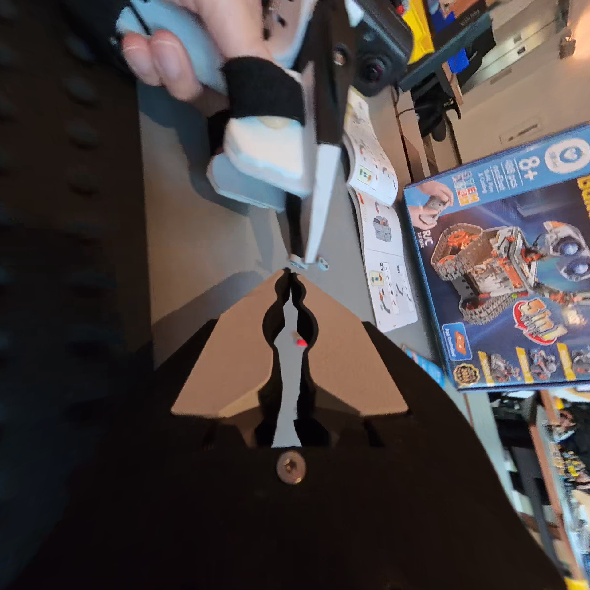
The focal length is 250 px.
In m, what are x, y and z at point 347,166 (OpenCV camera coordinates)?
(0.069, -0.169, 0.326)

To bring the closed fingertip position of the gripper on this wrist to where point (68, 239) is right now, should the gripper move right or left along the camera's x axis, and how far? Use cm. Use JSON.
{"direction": "left", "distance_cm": 8.5}

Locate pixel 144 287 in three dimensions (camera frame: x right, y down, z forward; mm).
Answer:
(-69, -3, 113)

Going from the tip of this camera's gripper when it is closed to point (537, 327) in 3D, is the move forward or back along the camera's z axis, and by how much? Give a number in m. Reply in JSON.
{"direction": "forward", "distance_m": 0.171}

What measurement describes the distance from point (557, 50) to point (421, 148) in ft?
25.60

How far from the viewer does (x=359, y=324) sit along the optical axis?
9.4 centimetres

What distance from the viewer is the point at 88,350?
9.2 cm

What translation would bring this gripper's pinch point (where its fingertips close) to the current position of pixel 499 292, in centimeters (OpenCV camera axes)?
(28.3, 1.0, 18.7)

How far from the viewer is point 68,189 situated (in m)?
0.10

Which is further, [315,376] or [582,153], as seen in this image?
[582,153]

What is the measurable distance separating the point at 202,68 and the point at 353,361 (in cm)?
15.7

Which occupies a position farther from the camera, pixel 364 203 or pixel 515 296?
pixel 515 296

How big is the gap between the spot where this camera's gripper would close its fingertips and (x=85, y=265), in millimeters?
98

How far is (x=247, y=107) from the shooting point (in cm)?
11.2

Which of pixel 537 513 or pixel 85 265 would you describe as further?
pixel 537 513

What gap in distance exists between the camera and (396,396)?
0.223 feet

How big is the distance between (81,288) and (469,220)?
0.44 metres

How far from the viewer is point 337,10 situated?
0.12 m

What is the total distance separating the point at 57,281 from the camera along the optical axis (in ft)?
0.30

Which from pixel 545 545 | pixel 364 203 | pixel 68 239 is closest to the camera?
pixel 68 239

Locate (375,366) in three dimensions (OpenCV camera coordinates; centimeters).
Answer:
(2.5, 2.2, 7.7)

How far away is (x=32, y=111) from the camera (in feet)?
0.31

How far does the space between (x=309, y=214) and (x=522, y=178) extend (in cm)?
37.6

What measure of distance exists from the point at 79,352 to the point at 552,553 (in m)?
2.25

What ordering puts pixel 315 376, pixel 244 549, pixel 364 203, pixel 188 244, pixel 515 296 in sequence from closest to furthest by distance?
pixel 244 549
pixel 315 376
pixel 188 244
pixel 364 203
pixel 515 296

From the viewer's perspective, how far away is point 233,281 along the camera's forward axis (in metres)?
0.17

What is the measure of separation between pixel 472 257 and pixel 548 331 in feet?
0.43
